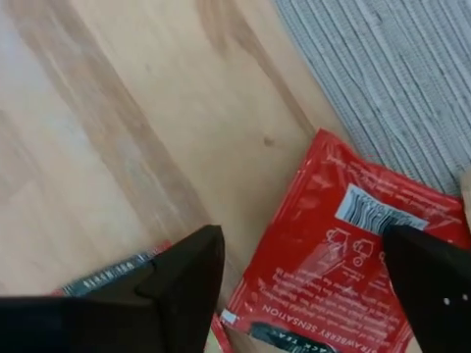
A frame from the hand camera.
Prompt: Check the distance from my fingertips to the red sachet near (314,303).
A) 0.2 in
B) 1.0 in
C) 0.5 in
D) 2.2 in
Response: B)

